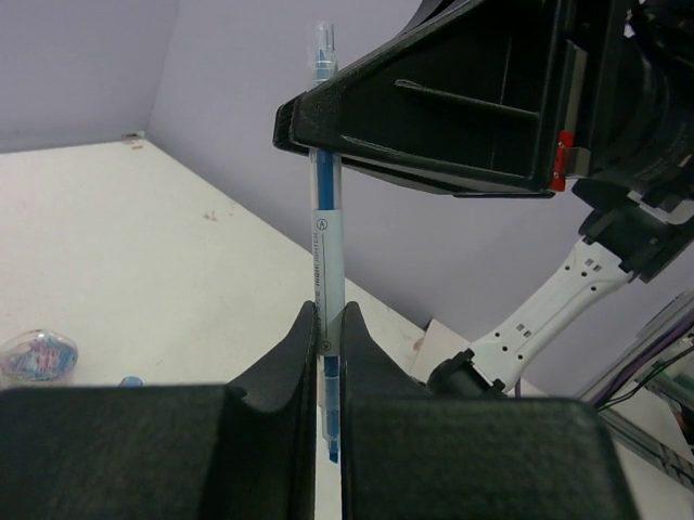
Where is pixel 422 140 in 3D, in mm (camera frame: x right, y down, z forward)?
(21, -38, 129)

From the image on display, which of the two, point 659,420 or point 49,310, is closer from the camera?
point 49,310

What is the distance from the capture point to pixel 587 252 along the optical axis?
1.515 ft

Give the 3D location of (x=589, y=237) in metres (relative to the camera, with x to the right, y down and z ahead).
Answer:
(0.261, -0.028, 0.464)

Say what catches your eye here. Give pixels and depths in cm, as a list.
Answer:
- blue pen [326,272]: 13.3 cm
- small round roll [38,355]: 36.9 cm

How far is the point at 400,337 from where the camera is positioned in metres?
0.741

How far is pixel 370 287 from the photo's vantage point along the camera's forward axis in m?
0.849

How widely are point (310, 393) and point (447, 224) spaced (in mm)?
698

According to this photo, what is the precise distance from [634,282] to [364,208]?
471mm

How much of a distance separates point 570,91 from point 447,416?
0.136m

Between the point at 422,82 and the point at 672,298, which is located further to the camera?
the point at 672,298

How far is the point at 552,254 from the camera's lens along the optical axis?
712 millimetres

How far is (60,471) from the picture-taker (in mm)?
31

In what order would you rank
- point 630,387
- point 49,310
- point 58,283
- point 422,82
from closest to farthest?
point 422,82 < point 49,310 < point 58,283 < point 630,387

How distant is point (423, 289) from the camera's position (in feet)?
2.665

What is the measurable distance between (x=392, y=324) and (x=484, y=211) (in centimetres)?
25.5

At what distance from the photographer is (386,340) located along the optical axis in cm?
71.6

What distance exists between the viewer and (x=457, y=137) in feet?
0.445
